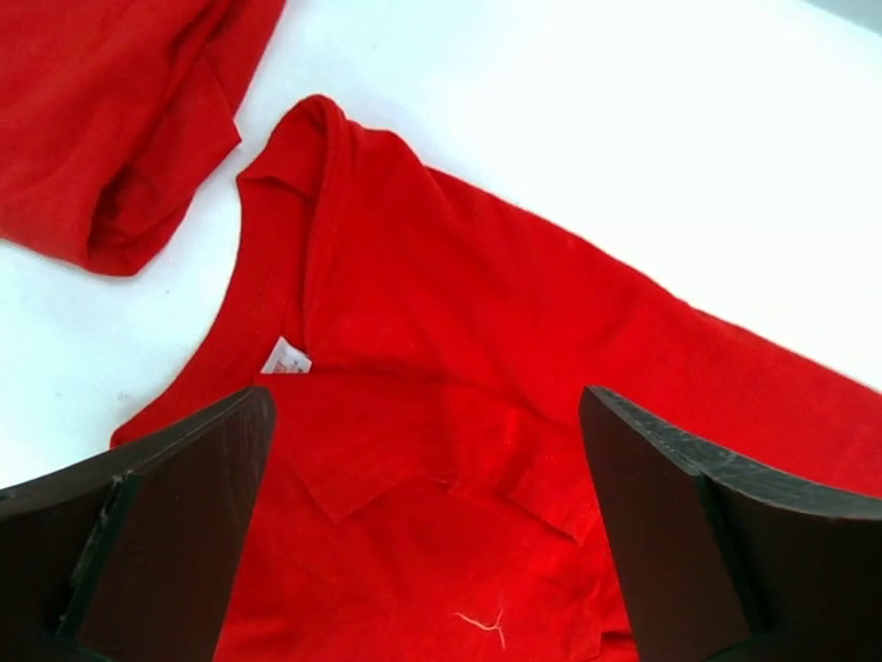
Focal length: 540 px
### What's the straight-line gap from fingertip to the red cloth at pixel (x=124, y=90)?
Approximately 177 mm.

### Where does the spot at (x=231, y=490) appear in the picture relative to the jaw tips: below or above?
Below.

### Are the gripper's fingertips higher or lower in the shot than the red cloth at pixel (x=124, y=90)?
Lower.

